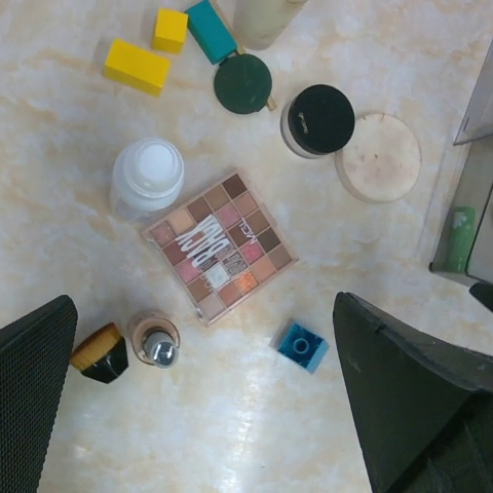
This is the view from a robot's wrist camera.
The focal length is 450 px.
Input: Moving the center of a region of interest from the blue cube at (304, 346) over to the beige disc, is the horizontal move to the left or right?
a: left b: right
Output: b
Input: Which word, right or left, makes 'the beige disc is not to the ___ of the gripper' true from the camera's view?
a: left b: right
Output: a
Input: Treated as a south-up map, would the blue cube at (304, 346) lie to the north of the beige disc?
a: yes b: no
Output: a
Input: Which is nearer the left edge of the frame, the blue cube at (304, 346) or the white bottle at (150, 168)?
a: the white bottle b: the blue cube
Output: a
Input: If a point cloud filter discards everything beyond a cutoff distance, which of the beige disc or the white bottle at (150, 168) could survive while the other is cut?
a: the white bottle b: the beige disc
Output: a
